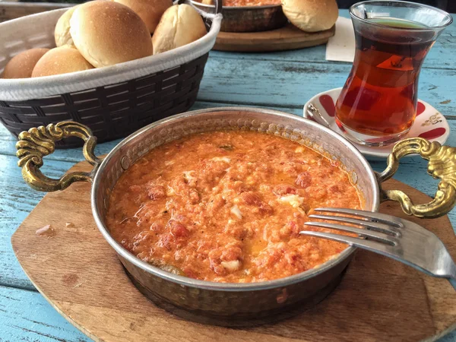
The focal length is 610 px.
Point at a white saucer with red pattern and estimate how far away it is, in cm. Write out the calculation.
Pixel: (419, 128)
Opposite edges: (305, 111), (449, 132)
Size in pixels = √((449 − 305)² + (132 − 111)²) = 146 px
Real size ≈ 12.6 cm
Depth = focal length × real size / size in pixels = 610 × 12.6 / 146 = 52.6 cm
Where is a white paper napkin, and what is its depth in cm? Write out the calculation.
Pixel: (342, 42)
Opposite edges: (338, 60), (346, 18)
Size in pixels = √((346 − 338)² + (60 − 18)²) = 43 px
Real size ≈ 5.0 cm
Depth = focal length × real size / size in pixels = 610 × 5.0 / 43 = 70.9 cm
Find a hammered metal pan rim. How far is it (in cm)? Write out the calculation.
Pixel: (216, 284)
Opposite edges: (95, 220), (378, 202)
Size in pixels = √((378 − 95)² + (220 − 202)²) = 284 px
Real size ≈ 16.3 cm
Depth = focal length × real size / size in pixels = 610 × 16.3 / 284 = 35.0 cm
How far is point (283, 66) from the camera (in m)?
0.677
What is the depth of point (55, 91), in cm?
46.9
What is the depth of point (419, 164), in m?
0.503
